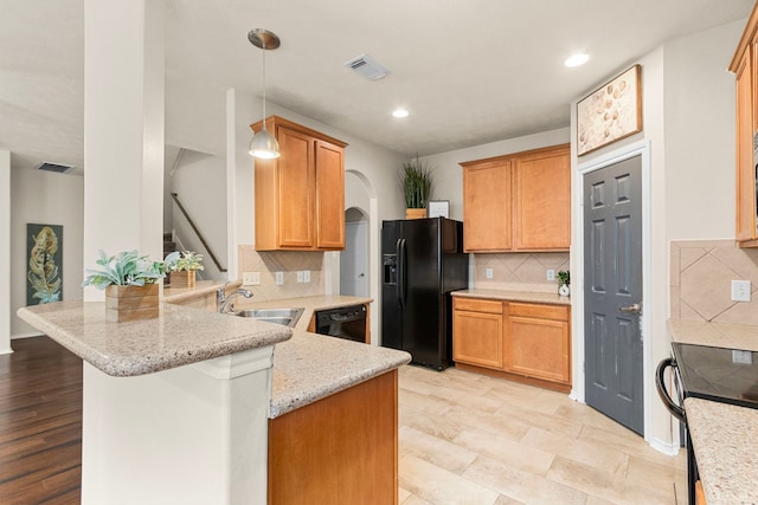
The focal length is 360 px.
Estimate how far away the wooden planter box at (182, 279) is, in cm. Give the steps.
Endpoints: (169, 278), (196, 278)
Physical span ≈ 17.8 cm
Span in pixels = 196 − 169 = 27 px
Distance from the camera = focal length × physical span / span in pixels = 360 × 17.8 / 27 = 237.3 cm
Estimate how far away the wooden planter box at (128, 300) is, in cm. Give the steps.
Endpoints: (105, 302), (159, 302)
Physical span ≈ 16.0 cm
Span in pixels = 159 − 105 = 54 px
Distance from the camera = focal length × physical span / span in pixels = 360 × 16.0 / 54 = 106.7 cm
